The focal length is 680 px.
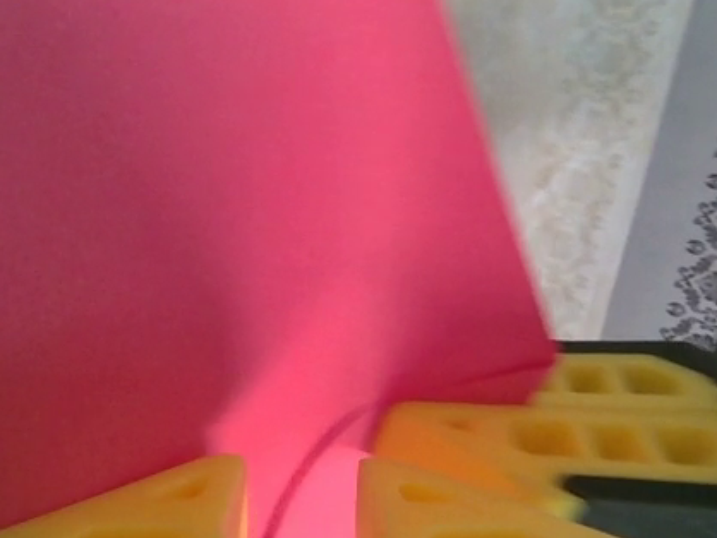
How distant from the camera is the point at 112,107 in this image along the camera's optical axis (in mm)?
77

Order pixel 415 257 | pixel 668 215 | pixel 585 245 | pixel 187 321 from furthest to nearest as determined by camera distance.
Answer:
pixel 668 215 > pixel 585 245 > pixel 415 257 > pixel 187 321

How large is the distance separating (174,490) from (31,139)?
0.043 metres

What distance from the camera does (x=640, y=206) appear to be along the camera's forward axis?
2.071ft

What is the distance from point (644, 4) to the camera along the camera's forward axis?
1.148ft

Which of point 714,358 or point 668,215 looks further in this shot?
point 668,215

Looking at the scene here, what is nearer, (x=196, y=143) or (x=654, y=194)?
(x=196, y=143)

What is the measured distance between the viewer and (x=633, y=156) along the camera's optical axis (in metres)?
0.463

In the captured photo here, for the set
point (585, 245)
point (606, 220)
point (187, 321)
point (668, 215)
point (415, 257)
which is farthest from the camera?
point (668, 215)

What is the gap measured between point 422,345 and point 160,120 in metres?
0.059

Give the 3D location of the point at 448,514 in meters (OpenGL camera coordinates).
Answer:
(0.009, -0.026, -0.074)

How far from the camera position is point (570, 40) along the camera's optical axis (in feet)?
0.836

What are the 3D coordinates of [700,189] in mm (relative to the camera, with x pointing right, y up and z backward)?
(296, 70, -609)

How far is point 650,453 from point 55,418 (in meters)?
0.086

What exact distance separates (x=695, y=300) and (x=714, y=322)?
25 mm

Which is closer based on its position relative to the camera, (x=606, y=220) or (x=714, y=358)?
(x=714, y=358)

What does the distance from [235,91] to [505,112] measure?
143 mm

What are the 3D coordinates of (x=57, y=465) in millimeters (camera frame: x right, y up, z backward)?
(-39, -25, -84)

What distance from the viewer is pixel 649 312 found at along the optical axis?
65.1 cm

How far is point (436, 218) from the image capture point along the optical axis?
0.113m

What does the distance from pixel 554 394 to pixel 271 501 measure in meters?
0.052

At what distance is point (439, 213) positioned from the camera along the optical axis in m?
0.113

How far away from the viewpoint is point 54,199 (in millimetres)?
74
